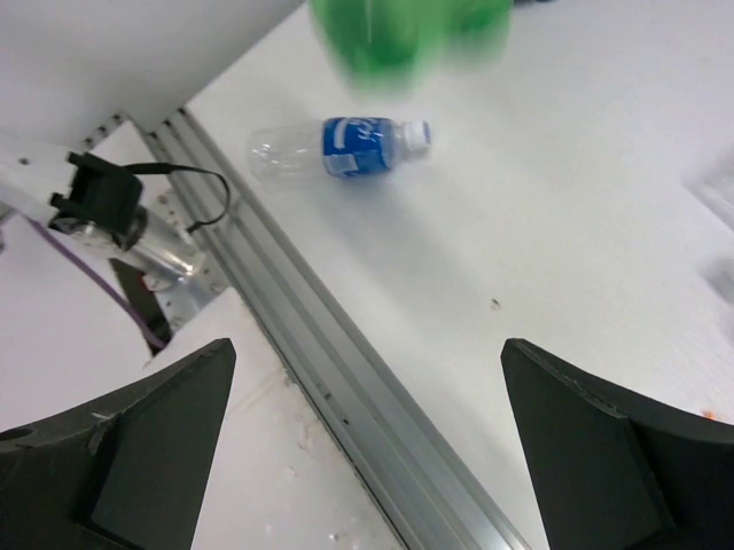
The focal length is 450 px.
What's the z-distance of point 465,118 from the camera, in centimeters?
50.6
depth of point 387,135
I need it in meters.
0.473
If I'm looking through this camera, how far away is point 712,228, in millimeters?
380
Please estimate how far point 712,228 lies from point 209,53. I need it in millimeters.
758
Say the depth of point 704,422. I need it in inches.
3.0
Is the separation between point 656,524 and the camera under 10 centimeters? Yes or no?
Yes
